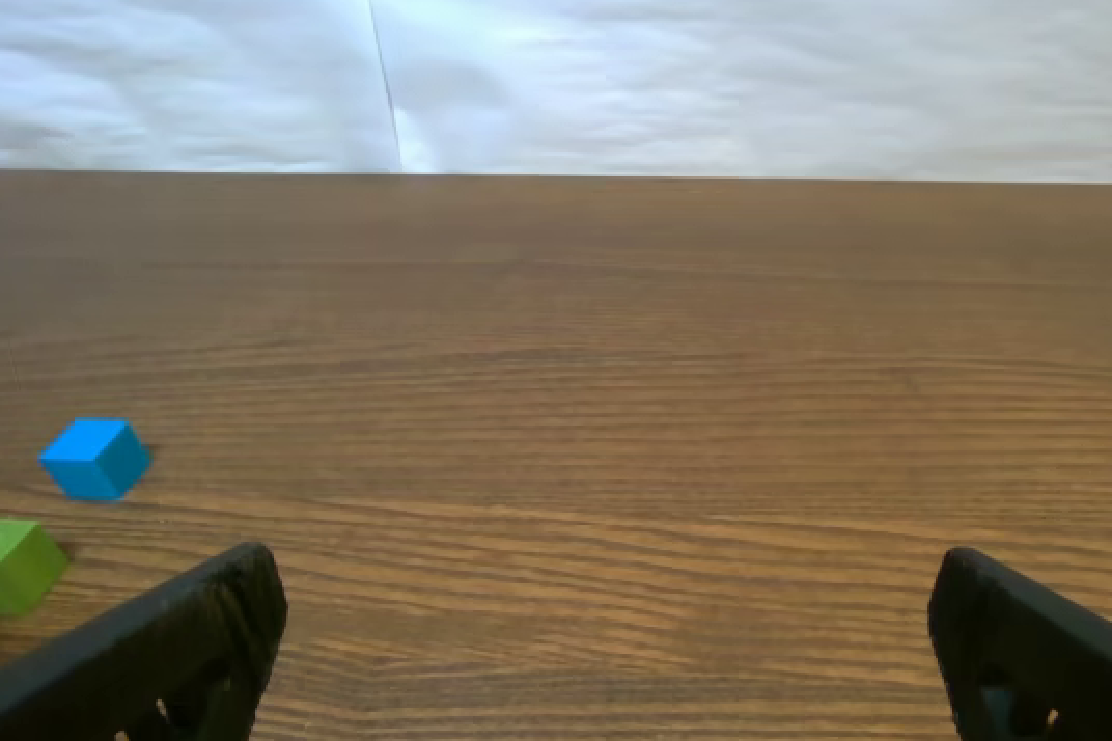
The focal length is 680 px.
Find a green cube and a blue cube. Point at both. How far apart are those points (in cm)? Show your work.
Green cube: at (3, 565), depth ~ 25.1 cm
Blue cube: at (96, 457), depth ~ 29.9 cm
Offset across the image ~ 3.4 cm
Depth offset = 29.9 - 25.1 = 4.8 cm
Distance = sqrt(offset across the image**2 + depth offset**2) = sqrt(3.4**2 + 4.8**2) = 5.9 cm
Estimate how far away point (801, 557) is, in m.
0.283
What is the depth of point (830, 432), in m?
0.341
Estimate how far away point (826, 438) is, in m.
0.339
